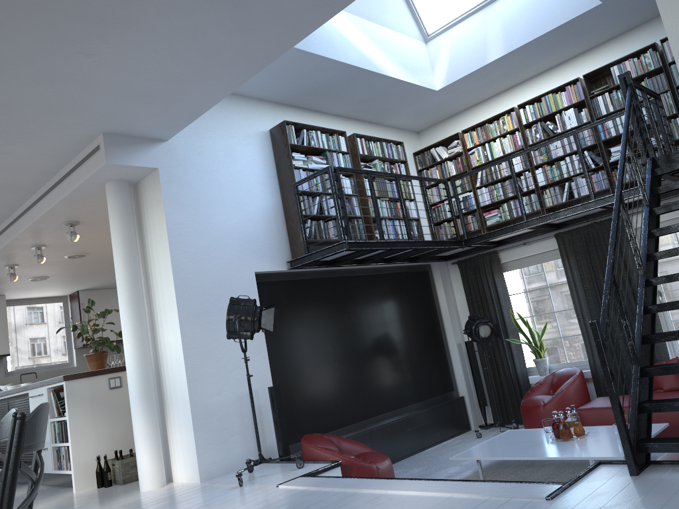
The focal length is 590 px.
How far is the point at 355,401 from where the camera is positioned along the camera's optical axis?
23.0 ft

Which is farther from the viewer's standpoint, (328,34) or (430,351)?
(430,351)

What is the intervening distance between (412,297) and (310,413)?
8.20 feet

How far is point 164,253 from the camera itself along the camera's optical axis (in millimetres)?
5747

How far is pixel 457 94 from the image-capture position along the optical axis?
8.08 meters

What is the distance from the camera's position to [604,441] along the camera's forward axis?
519cm

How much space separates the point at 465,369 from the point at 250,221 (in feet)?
13.4

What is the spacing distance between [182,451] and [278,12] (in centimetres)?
399

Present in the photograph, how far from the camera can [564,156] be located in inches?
294

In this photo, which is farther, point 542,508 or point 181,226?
point 181,226

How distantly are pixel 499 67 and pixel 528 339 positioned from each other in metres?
3.59

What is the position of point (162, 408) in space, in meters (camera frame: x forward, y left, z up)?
(5.76, 1.73, -1.74)

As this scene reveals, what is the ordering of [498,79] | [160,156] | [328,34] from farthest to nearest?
[498,79], [328,34], [160,156]

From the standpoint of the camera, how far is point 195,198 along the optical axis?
19.9 ft

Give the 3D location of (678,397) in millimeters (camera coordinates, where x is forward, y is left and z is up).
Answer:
(5874, -3391, -1664)

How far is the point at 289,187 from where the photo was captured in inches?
267

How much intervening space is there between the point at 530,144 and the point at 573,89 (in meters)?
0.84

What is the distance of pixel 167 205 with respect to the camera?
5806 millimetres

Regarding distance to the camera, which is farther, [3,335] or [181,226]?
[3,335]

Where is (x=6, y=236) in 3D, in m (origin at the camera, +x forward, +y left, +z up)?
(7.50, 4.24, -0.08)

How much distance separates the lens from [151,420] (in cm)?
554

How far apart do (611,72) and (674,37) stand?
16.8 ft

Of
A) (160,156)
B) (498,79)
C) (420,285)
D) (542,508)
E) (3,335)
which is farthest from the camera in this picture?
(3,335)
